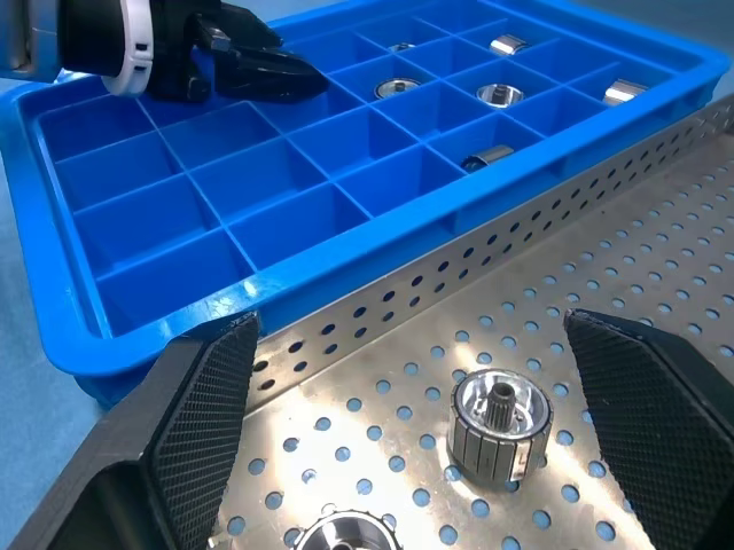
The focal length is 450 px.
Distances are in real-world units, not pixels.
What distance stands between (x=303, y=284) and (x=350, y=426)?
68mm

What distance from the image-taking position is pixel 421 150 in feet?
0.837

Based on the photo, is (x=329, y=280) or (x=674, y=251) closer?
(x=329, y=280)

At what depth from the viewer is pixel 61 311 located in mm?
158

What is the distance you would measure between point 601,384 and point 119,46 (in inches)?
10.03

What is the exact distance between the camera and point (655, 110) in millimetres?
253

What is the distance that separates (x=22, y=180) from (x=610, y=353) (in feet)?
0.822

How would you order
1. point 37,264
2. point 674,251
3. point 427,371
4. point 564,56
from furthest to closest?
point 564,56 → point 674,251 → point 427,371 → point 37,264

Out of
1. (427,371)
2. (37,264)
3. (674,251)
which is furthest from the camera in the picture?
(674,251)

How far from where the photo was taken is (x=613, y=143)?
25.7cm

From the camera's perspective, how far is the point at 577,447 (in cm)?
18.5

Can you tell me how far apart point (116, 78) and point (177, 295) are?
12.2 centimetres

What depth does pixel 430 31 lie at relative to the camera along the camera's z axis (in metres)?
0.379

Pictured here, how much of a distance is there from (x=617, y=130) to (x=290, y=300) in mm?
196

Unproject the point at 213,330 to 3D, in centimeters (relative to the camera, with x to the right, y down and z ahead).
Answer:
(-2.8, 1.1, 8.6)

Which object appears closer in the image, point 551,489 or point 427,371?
point 551,489

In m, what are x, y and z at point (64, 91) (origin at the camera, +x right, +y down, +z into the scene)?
(-0.180, -0.112, 0.272)

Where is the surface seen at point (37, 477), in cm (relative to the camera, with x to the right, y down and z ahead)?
(-12.8, 8.1, 17.7)

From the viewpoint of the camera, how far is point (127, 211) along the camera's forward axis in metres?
0.234

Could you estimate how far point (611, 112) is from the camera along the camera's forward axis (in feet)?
0.804

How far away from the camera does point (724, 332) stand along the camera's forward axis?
0.219 meters

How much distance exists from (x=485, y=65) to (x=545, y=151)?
126 millimetres

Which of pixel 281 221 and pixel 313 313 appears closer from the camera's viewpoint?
pixel 313 313
